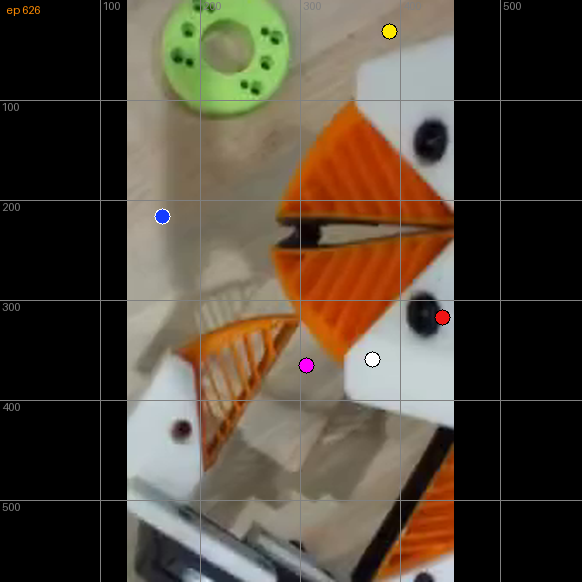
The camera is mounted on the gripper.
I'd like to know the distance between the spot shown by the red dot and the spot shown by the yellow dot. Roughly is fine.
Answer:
around 0.37 m
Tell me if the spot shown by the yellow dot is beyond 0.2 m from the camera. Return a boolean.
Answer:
true
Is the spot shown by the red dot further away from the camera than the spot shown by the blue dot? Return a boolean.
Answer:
false
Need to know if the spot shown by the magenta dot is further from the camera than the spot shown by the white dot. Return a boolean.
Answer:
true
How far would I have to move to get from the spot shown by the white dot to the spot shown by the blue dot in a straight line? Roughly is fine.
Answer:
around 0.30 m
